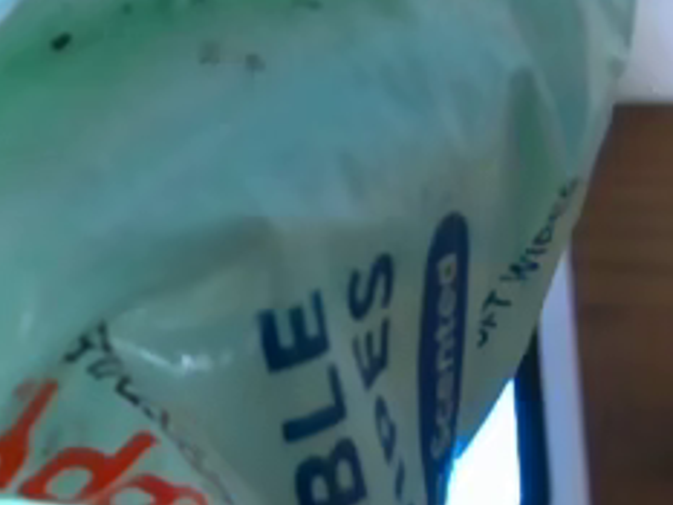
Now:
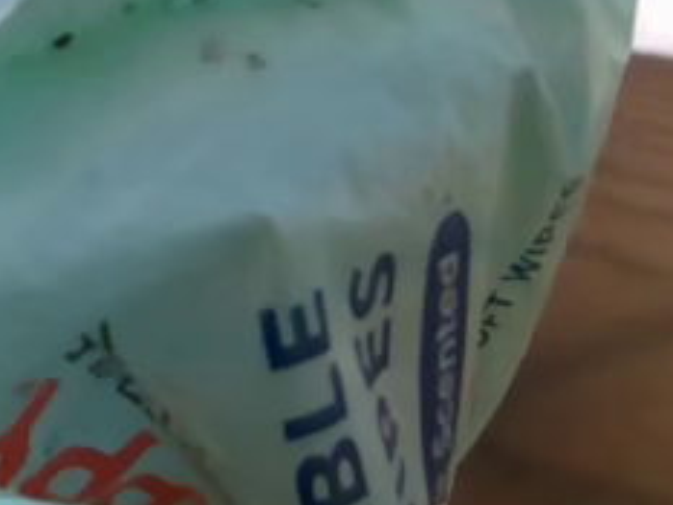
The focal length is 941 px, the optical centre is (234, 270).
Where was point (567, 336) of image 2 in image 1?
out of view
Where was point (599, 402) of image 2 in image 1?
out of view
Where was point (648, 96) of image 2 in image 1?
out of view
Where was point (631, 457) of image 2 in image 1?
out of view
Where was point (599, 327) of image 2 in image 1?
out of view
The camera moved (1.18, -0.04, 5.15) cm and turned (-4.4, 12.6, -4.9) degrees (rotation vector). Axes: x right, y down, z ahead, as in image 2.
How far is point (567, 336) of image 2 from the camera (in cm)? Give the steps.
In image 1: out of view, so can't triangulate
Depth by eye ≈ 23.3 cm
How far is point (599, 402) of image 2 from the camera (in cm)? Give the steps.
In image 1: out of view, so can't triangulate
Depth by eye ≈ 22.9 cm
